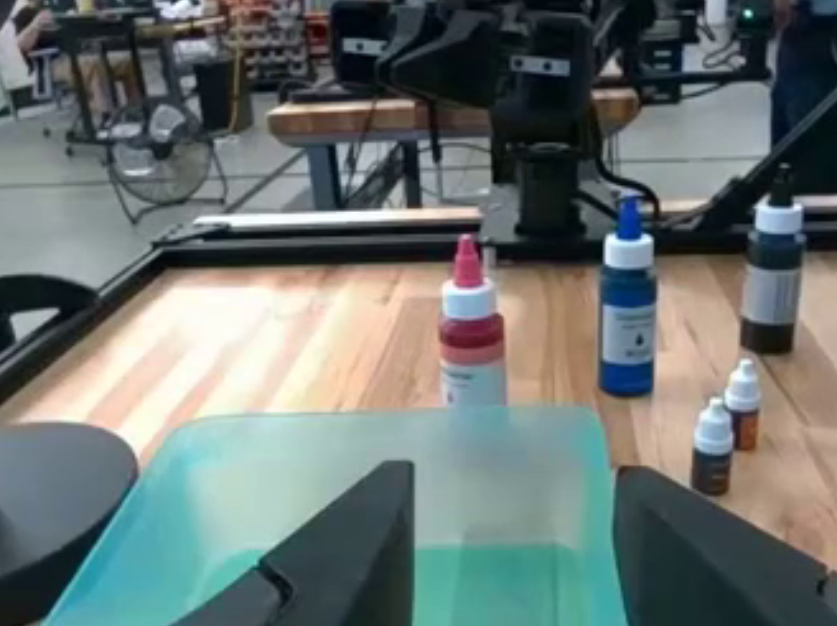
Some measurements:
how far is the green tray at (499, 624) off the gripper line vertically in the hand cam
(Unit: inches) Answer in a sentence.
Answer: In the wrist camera image, the vertical offset of the green tray at (499, 624) from the gripper's pointing line is 6.2 inches down.
